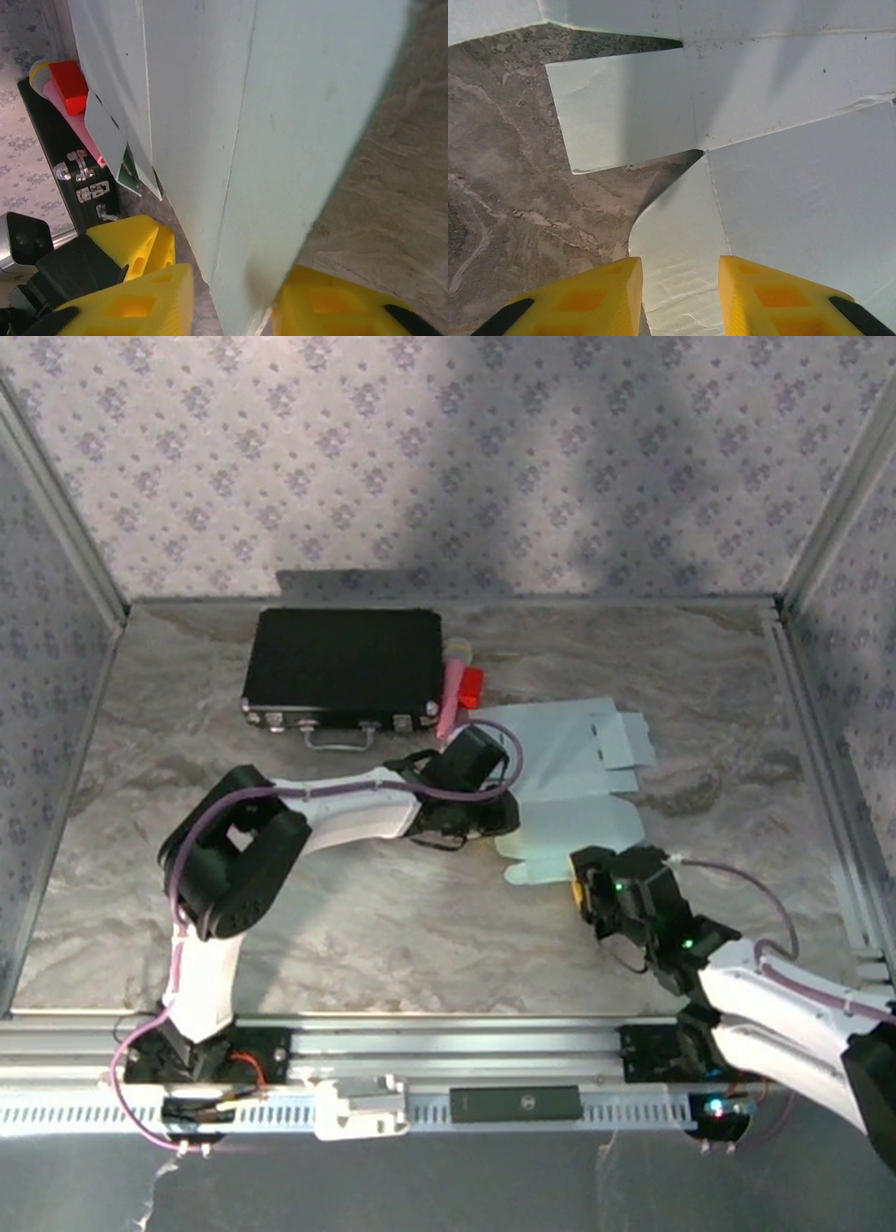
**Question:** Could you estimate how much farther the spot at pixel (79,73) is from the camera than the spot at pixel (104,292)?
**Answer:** Roughly 27.3cm

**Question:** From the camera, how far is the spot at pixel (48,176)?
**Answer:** Roughly 71.3cm

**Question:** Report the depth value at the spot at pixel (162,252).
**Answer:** Roughly 21.2cm

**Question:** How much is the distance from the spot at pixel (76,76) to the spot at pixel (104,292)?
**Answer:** Roughly 33.7cm

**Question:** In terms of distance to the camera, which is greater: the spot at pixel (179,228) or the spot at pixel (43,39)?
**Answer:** The spot at pixel (43,39)

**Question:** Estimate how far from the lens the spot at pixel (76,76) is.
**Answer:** Roughly 34.2cm

